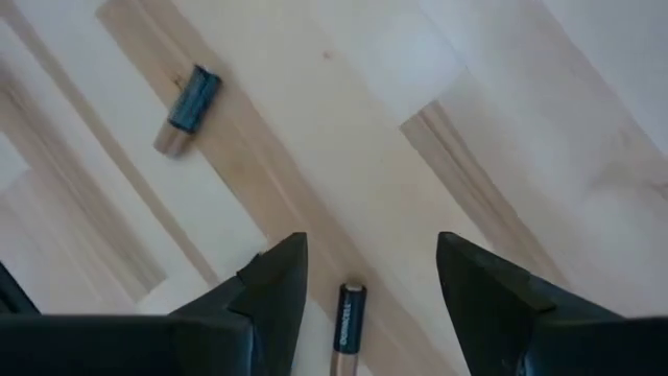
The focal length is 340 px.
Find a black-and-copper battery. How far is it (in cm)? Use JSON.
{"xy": [351, 290], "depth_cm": 16.9}
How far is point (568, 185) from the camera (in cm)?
16.3
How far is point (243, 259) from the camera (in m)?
0.185
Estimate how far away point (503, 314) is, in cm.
6.9
